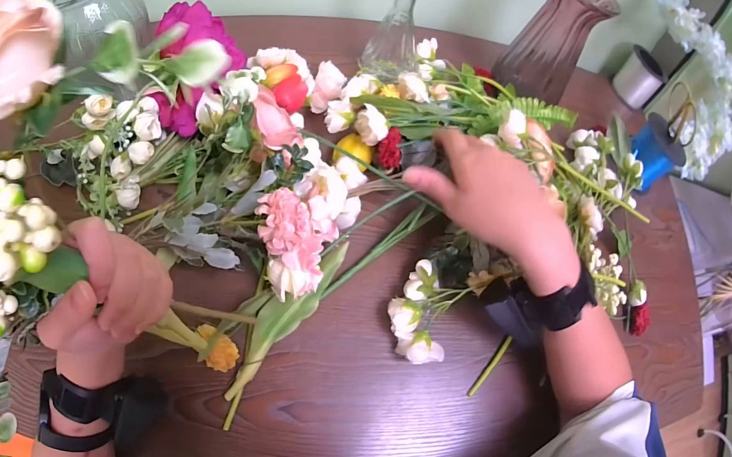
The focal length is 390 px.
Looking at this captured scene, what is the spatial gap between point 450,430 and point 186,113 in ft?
1.32

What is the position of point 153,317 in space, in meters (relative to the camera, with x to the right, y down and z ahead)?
(-0.122, 0.053, 0.196)

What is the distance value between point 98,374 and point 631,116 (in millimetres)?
898

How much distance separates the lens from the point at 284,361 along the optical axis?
32.6cm

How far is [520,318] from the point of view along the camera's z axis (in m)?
0.31

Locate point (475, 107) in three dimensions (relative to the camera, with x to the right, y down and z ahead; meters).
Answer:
(0.129, -0.136, 0.416)

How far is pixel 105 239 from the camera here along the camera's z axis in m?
0.16

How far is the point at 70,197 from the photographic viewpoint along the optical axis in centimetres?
33.3

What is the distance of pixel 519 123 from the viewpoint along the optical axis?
34.0 cm

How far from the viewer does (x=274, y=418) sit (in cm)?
30.4

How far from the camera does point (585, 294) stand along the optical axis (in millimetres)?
266

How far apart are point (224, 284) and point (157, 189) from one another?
0.430 ft

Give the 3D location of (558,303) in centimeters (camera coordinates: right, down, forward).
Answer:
(15.3, 5.6, 27.3)

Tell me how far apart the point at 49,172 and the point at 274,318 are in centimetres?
32.0

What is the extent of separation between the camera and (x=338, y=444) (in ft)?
1.00

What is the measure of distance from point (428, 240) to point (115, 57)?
1.126ft

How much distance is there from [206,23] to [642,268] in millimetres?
643

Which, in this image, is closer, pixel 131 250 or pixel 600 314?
pixel 131 250

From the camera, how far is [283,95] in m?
0.37
